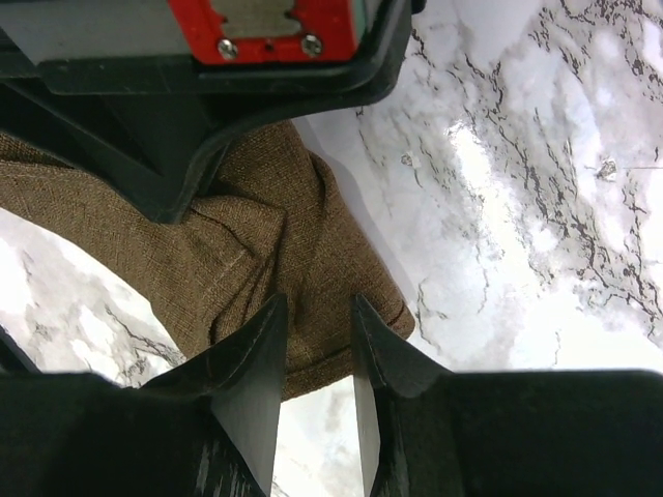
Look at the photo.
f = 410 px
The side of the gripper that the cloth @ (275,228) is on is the left.
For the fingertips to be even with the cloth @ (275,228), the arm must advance 22 mm.
